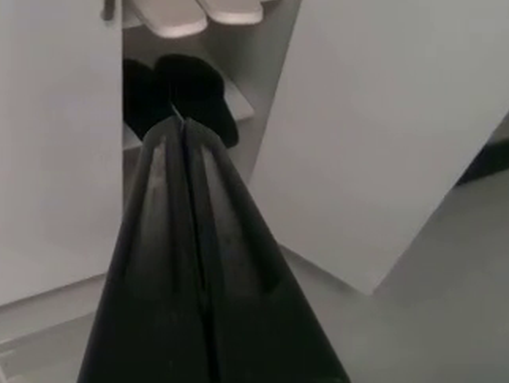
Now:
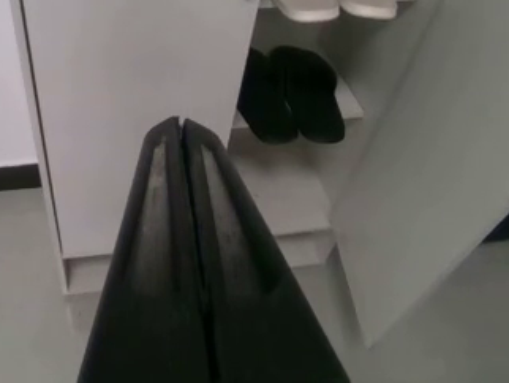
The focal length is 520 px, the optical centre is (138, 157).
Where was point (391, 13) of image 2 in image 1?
[258, 17]
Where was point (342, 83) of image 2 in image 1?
[230, 85]
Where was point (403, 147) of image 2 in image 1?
[296, 142]
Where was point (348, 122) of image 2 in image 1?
[240, 123]
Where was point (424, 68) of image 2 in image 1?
[300, 64]
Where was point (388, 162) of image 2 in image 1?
[284, 157]
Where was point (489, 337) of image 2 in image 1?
[406, 302]
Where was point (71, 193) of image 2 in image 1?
out of view
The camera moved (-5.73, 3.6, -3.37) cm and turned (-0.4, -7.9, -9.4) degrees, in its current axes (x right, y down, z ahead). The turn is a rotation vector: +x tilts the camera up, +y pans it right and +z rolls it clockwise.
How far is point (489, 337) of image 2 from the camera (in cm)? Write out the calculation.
Match in image 1: (406, 302)
Lens distortion: small
Corrected for the turn = (406, 302) rotated by (0.4, 7.9, 9.4) degrees = (473, 361)
Parallax in y = 361 − 337 = 24 px
Pixels from centre = 361 − 157 = 204 px
Depth = (focal length × move down − pixels from centre × move ahead) / parallax = (520 × 3.6 − 204 × (-3.37)) / 24 = (1872 − (-687.48)) / 24 = 2559.48 / 24 = 106.6 cm
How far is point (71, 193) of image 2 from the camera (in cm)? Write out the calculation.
Match in image 1: out of view, so can't triangulate
Estimated depth ≈ 80.5 cm
